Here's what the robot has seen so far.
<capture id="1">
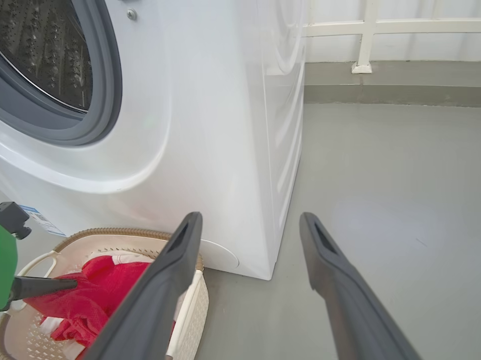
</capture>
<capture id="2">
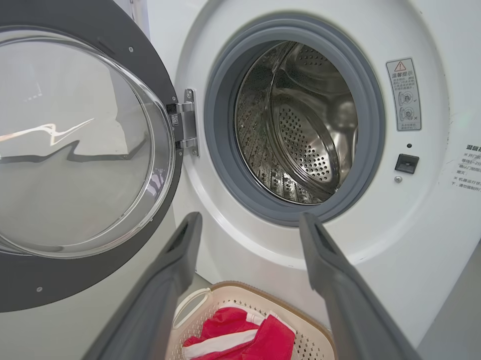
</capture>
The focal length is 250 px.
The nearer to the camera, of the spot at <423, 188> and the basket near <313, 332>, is the spot at <423, 188>.
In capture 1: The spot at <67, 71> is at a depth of 51.2 cm.
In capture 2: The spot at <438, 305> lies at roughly 31.2 cm from the camera.
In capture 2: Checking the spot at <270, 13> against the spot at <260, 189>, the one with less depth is the spot at <270, 13>.
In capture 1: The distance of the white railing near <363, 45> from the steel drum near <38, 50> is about 91.9 cm.
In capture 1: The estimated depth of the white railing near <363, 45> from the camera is 83.0 cm.
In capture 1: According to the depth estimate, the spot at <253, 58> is 19.2 cm from the camera.
